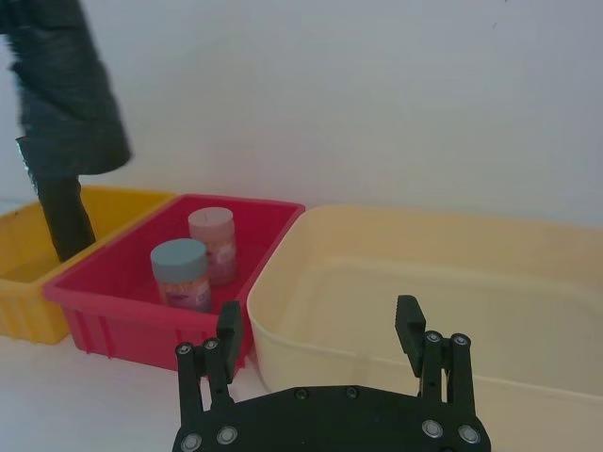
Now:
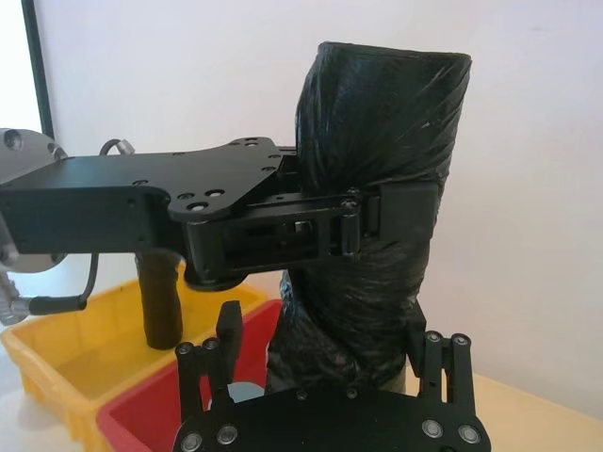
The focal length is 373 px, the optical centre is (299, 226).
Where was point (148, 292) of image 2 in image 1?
[52, 201]
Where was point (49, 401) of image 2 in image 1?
out of view
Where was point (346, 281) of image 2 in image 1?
moved
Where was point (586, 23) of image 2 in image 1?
out of view
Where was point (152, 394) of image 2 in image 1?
[88, 272]
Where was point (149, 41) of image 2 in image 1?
out of view
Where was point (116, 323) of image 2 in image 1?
[18, 248]
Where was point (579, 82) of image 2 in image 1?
out of view
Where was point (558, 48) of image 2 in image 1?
out of view
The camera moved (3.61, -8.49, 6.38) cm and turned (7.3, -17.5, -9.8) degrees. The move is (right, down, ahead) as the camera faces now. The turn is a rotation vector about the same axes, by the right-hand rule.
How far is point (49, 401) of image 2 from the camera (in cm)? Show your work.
Same point in image 1: out of view, so can't triangulate
Depth by eye ≈ 36.7 cm
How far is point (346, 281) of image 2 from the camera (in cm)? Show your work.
Same point in image 1: it moved, so can't triangulate
Depth by eye ≈ 12.5 cm
